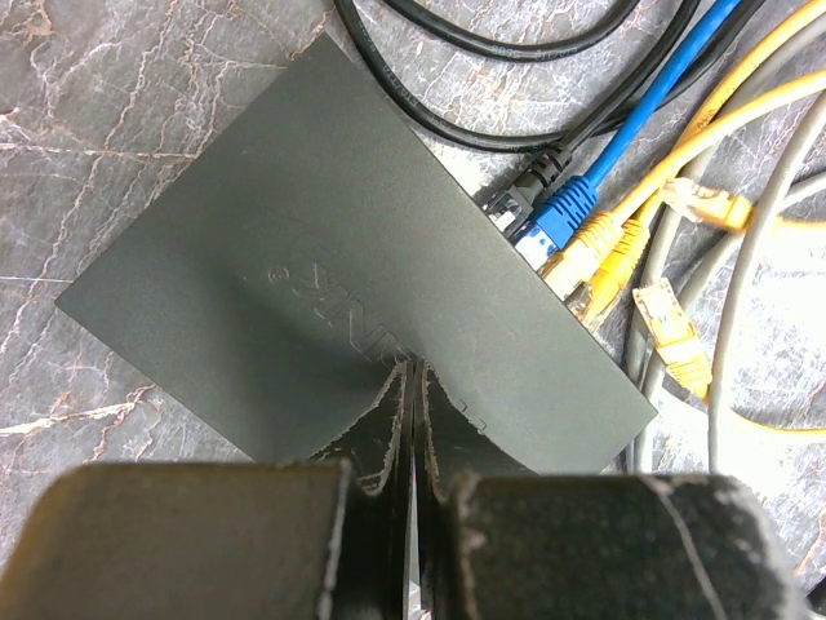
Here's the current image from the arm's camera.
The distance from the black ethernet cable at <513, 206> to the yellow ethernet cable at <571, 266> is 2.8 cm.
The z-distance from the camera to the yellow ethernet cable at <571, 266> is 16.5 cm.
